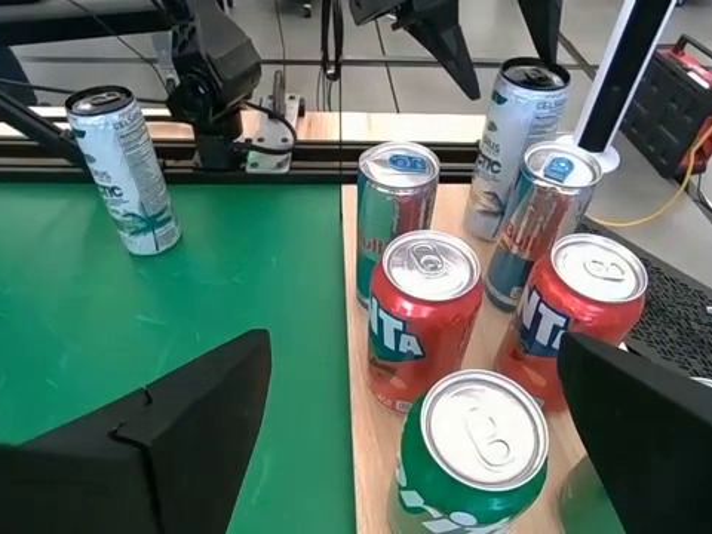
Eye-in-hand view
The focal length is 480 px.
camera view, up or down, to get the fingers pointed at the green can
Down.
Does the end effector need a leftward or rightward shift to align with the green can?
Right.
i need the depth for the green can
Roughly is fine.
Roughly 8 inches.
